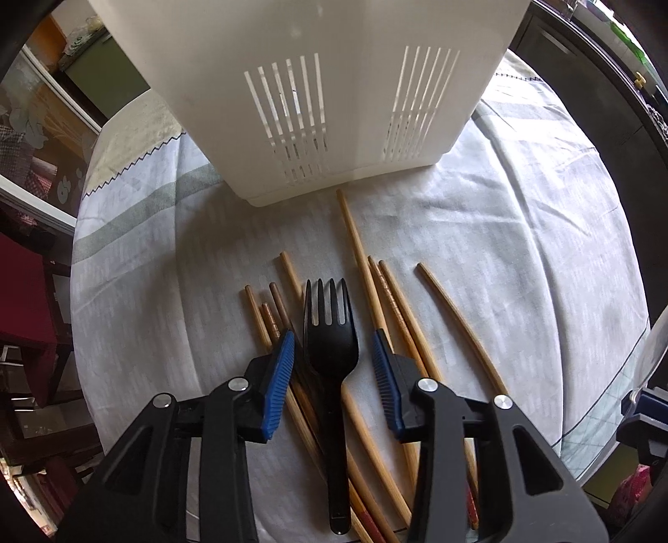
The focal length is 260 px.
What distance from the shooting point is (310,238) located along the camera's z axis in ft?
0.48

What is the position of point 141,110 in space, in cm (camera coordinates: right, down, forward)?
(-21.9, -18.9, 18.8)

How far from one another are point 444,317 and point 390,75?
12.3 cm

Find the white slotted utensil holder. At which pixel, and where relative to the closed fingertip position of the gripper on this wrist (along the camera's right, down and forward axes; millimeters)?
(317, 96), offset (-5, -98, -54)

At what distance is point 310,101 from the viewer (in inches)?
3.11

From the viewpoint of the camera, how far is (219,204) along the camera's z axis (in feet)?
0.51

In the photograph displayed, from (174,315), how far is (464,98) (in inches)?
7.94

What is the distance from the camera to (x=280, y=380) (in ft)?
0.29

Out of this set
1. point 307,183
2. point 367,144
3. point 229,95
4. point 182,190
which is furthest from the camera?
point 182,190

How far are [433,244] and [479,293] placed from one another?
1.63 inches

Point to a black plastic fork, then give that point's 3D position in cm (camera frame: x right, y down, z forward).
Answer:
(331, 347), at (0.0, 3.6, 12.2)

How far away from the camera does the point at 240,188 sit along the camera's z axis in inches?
4.87

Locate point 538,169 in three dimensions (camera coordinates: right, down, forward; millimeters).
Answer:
(174, -88, 151)

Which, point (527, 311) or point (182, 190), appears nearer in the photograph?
point (527, 311)

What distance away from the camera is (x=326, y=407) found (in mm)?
121

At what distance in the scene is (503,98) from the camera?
0.17 m

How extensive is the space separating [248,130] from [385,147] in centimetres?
7.1

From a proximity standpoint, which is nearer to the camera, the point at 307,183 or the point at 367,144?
the point at 367,144

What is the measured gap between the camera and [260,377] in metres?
0.08

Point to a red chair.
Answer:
(25, 301)
